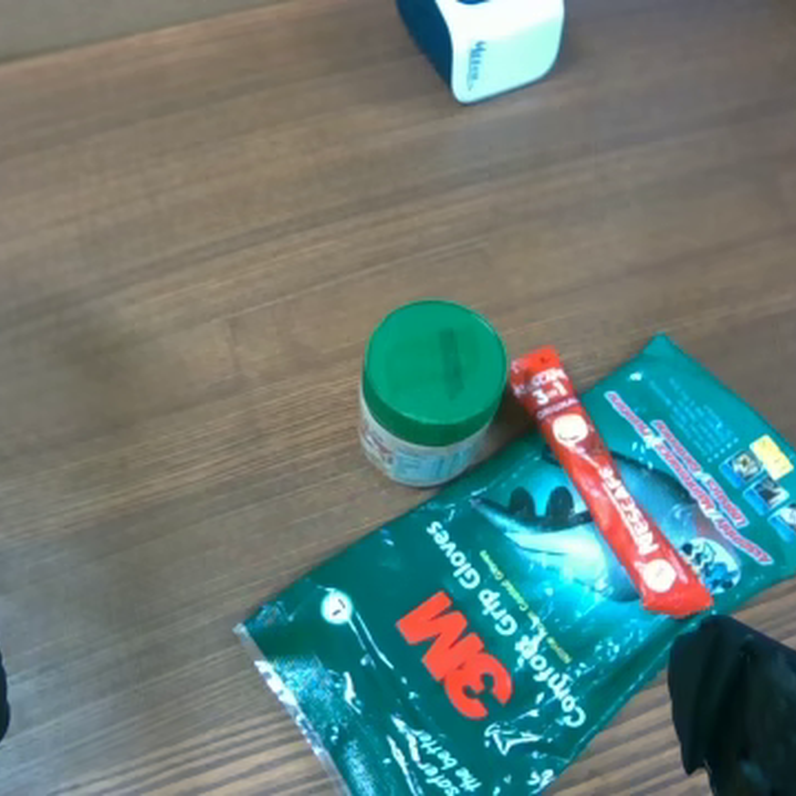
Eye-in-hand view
Query: After mirroring the image horizontally, which of the two has the larger x coordinate, the red strip or the green lid?
Result: the green lid
Query: Tearing strips off a print of this image starting at its top, which of the green pouch or the green lid is torn away first?
Result: the green lid
Query: Suppose a sheet of paper hides the photo's left half. Would most of the red strip be hidden?
Result: no
Query: Would packing the green pouch away shrink the tally of items left of the gripper in the camera's view?
Result: no
Query: Using the usual image convention with the origin at the top-left corner, which has a greater row index: the green lid or the green pouch?
Result: the green pouch
